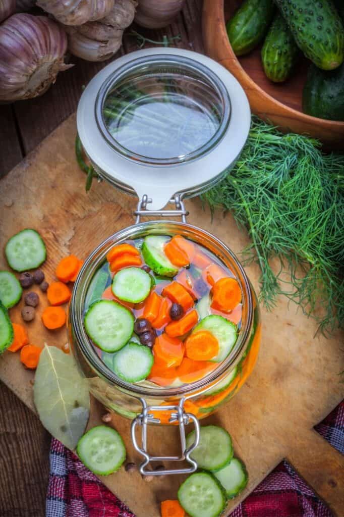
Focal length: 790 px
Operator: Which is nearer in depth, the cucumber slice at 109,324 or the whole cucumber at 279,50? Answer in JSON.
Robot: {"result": "cucumber slice"}
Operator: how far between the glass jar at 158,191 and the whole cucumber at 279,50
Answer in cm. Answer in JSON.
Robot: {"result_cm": 15.9}
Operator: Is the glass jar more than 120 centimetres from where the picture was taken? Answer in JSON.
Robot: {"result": false}
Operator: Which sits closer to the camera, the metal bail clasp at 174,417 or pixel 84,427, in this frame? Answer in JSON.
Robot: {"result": "metal bail clasp at 174,417"}
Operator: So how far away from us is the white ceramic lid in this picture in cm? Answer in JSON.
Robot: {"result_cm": 52.6}
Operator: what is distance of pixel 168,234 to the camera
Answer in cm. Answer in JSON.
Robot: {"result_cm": 52.6}
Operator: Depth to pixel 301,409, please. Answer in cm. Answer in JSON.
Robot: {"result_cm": 57.2}
